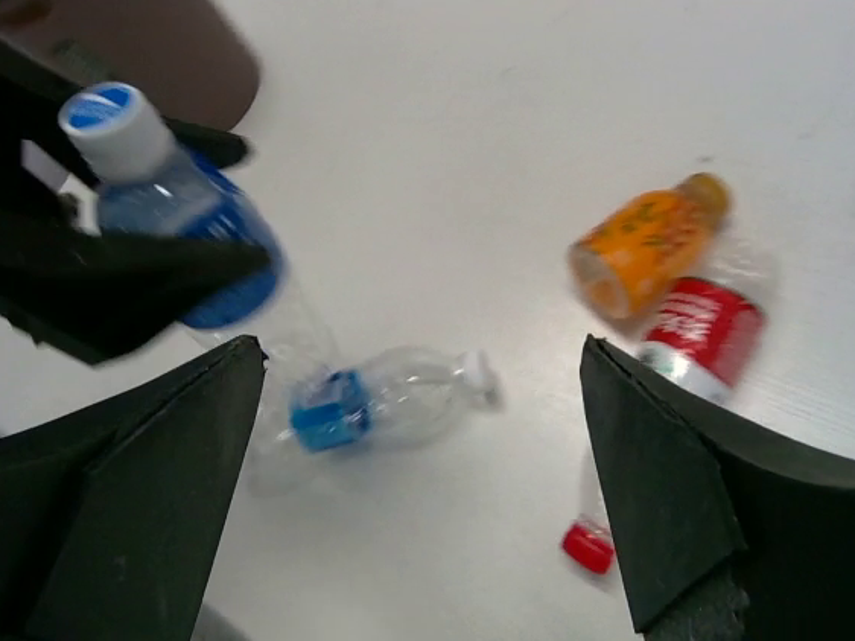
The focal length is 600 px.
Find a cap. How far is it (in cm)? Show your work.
Position in the image: (113, 124)
Opposite edges: (85, 88), (149, 173)
Apparent size = sqrt((149 - 85)**2 + (173 - 88)**2) = 106 px
Actual size ~ 3.8 cm
Depth = focal length * actual size / apparent size = 600 * 3.8 / 106 = 21.5 cm
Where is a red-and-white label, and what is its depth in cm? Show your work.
Position in the image: (708, 328)
Opposite edges: (658, 314), (747, 359)
Apparent size = sqrt((747 - 658)**2 + (359 - 314)**2) = 100 px
Actual size ~ 6.0 cm
Depth = focal length * actual size / apparent size = 600 * 6.0 / 100 = 36.0 cm
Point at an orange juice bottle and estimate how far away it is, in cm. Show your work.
Position in the image: (626, 261)
Opposite edges: (585, 295), (726, 186)
Apparent size = sqrt((726 - 585)**2 + (295 - 186)**2) = 178 px
Actual size ~ 12.7 cm
Depth = focal length * actual size / apparent size = 600 * 12.7 / 178 = 42.8 cm
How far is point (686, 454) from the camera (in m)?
0.087
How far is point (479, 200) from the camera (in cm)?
53.0
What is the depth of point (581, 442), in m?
0.424
